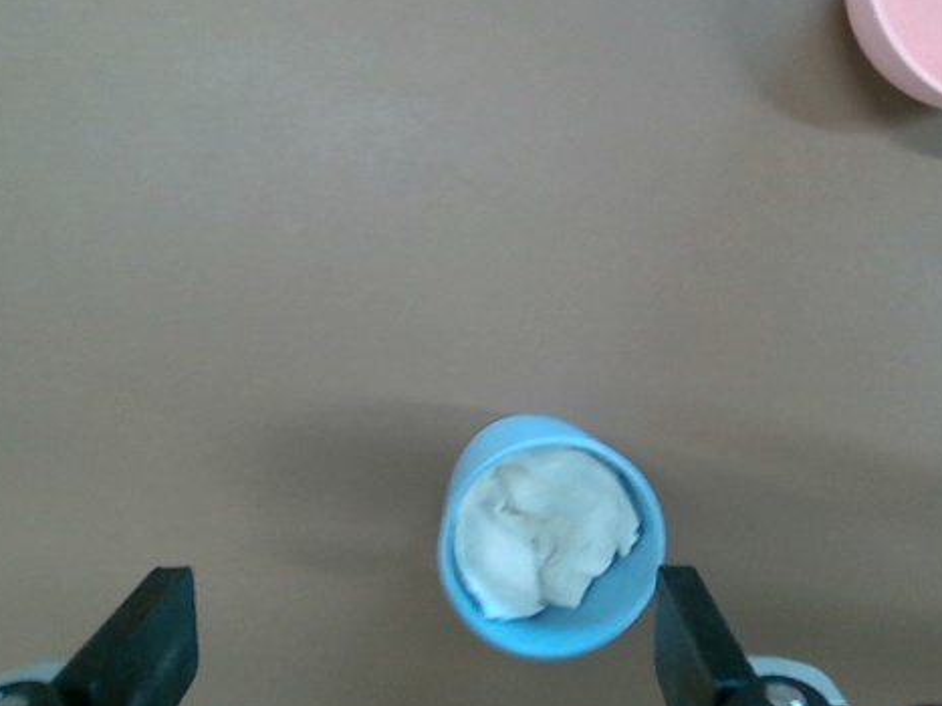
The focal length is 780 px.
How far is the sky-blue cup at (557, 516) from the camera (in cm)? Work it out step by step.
Actual span ≈ 8.3 cm
Opposite edges: (514, 654), (584, 433)
Apparent span = √((584 − 514)² + (654 − 433)²) = 232 px
Distance from the camera = focal length × actual span ÷ apparent span = 780 × 8.3 ÷ 232 = 27.9 cm
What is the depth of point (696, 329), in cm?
37.8
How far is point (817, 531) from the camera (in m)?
0.384
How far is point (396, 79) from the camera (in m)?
0.366
